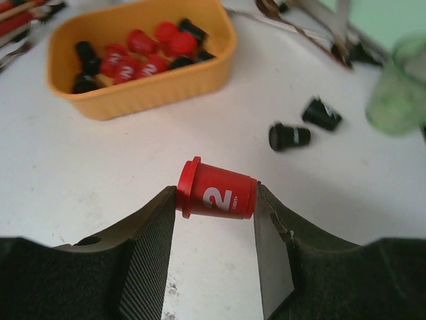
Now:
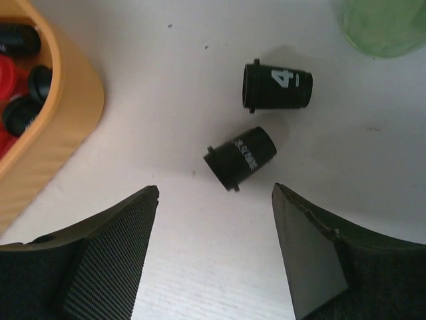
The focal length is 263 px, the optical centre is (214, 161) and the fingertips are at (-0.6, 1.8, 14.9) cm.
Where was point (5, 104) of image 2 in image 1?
[177, 55]
